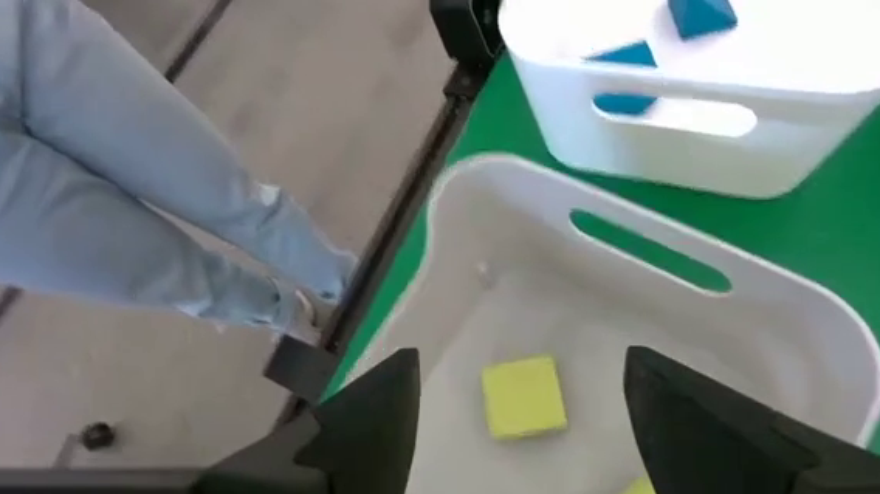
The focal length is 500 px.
Discarding the one that sits lower in the picture, which of the blue block near 697,25 or the yellow block near 522,395 is kept?
The blue block.
From the camera's view, which side of the gripper, right or left, is the same side the blue block near 697,25 is on?
Right.
Would the yellow block near 522,395 have a smaller row number than the blue block near 697,25 in an image array where row 0 is the top?
No.
If you cut the picture in two and binned the half with the blue block near 697,25, which half, left or right, did you bin?
Right.
